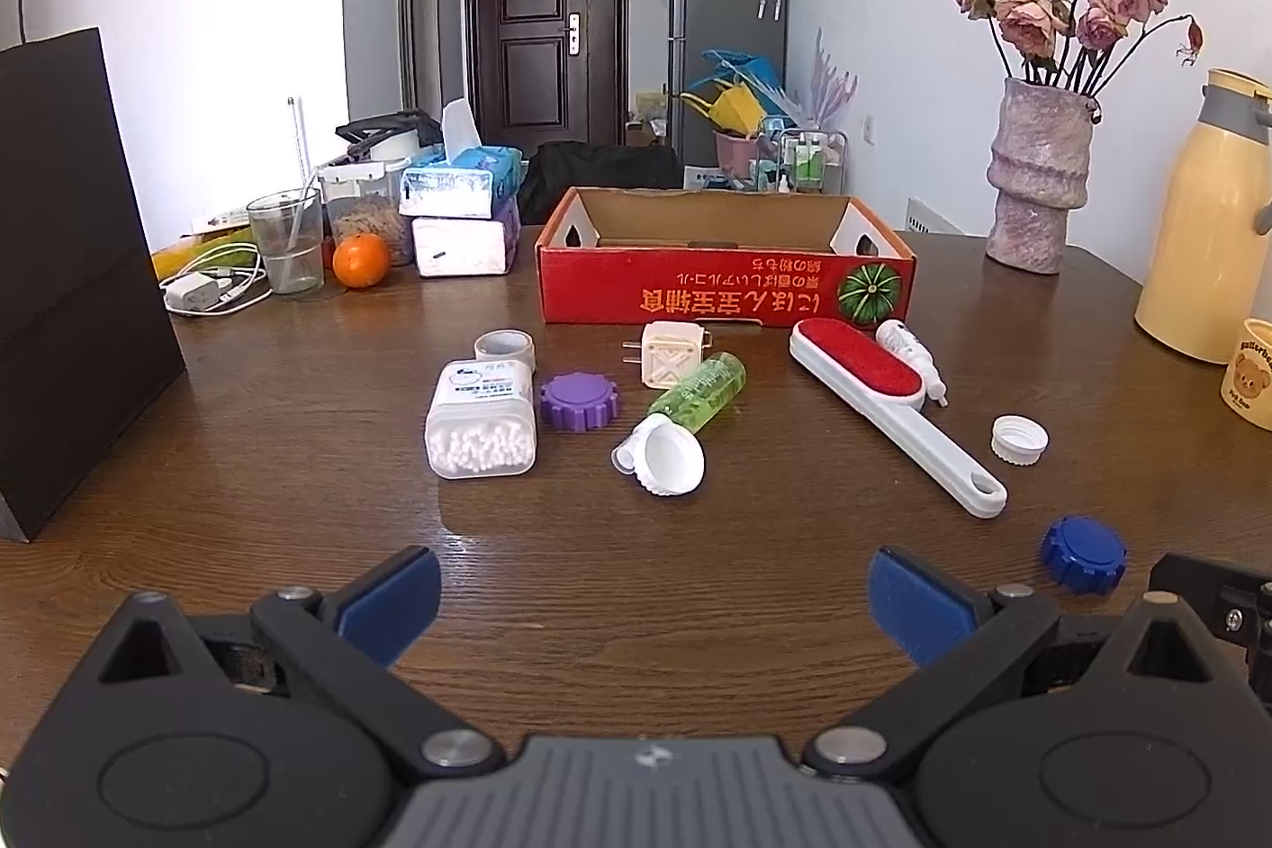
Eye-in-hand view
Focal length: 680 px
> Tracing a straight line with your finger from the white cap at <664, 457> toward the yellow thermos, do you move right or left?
Right.
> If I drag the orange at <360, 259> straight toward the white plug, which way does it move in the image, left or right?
Right.
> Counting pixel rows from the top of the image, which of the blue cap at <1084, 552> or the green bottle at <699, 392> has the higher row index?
The blue cap.
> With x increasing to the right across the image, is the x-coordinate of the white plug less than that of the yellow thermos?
Yes.
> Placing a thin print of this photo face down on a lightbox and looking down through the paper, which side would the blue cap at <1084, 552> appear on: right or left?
Left.
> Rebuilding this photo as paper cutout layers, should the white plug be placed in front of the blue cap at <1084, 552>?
No.
